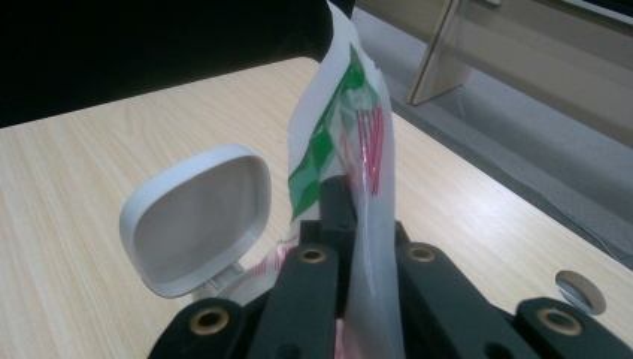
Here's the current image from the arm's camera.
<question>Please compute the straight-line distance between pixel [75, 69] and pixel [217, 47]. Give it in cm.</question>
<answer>Around 37.1cm</answer>
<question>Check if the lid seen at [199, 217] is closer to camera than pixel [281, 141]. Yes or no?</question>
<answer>Yes</answer>
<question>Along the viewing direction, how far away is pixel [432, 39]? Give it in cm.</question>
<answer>Around 161.7cm</answer>
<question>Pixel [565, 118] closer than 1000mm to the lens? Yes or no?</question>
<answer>No</answer>
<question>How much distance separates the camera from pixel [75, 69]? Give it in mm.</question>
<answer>Around 727mm</answer>
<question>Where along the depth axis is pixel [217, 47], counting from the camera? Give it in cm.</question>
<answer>Around 96.0cm</answer>
